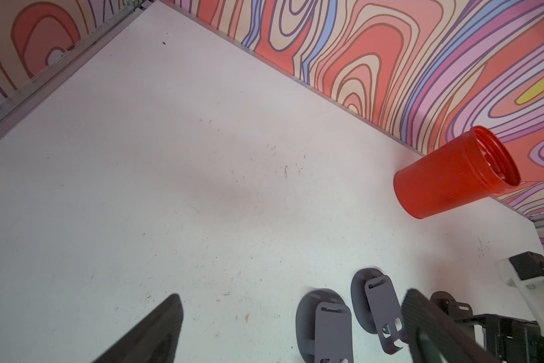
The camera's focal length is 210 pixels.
**Question:** How much distance separates the camera from the red cup? Round it. Tell me briefly.
**Answer:** The red cup is at a depth of 35 cm.

**Question:** How far must the arm move sideways so the gripper is aligned with the red cup? Round it. Use a full sentence.
**Answer:** To line the gripper up with the red cup, it needs to move 28 cm right.

